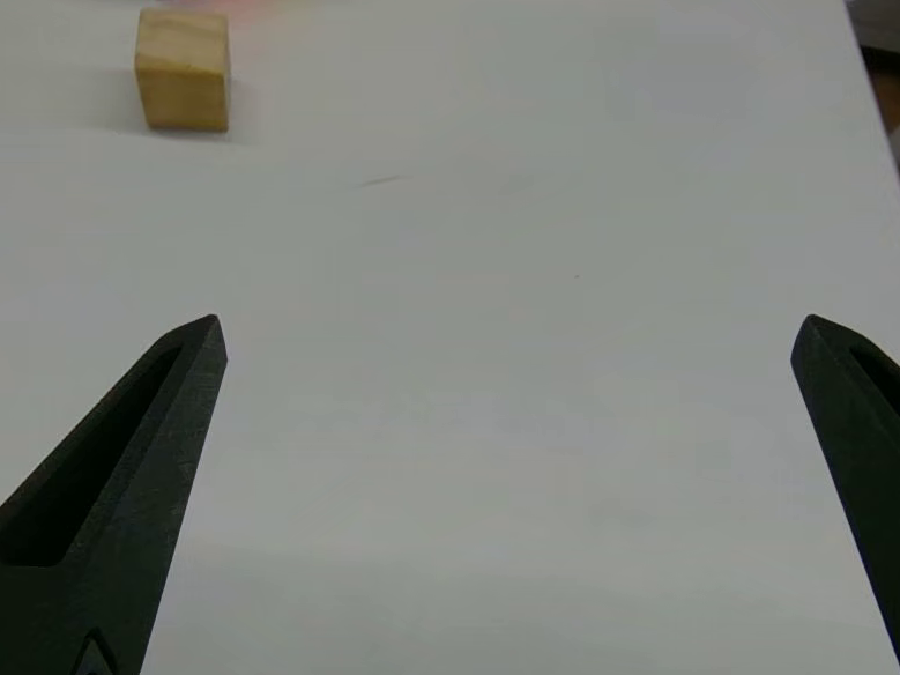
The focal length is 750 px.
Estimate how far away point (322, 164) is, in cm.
26.2
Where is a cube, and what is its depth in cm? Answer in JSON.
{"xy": [181, 59], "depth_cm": 23.4}
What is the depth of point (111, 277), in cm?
22.3
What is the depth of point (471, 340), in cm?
24.1
